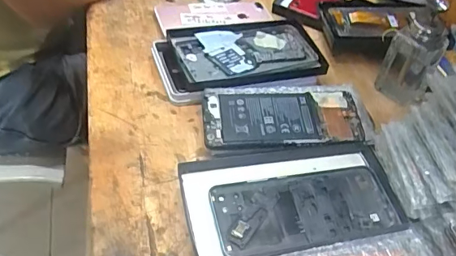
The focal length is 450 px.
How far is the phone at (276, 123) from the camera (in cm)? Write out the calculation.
Opposite edges: (204, 133), (373, 129)
Physical size across the line of sight ≈ 17.6 cm
Size in the image = √((373 − 204)² + (133 − 129)²) = 169 px
Distance = focal length × physical size / size in the image = 450 × 17.6 / 169 = 46.9 cm
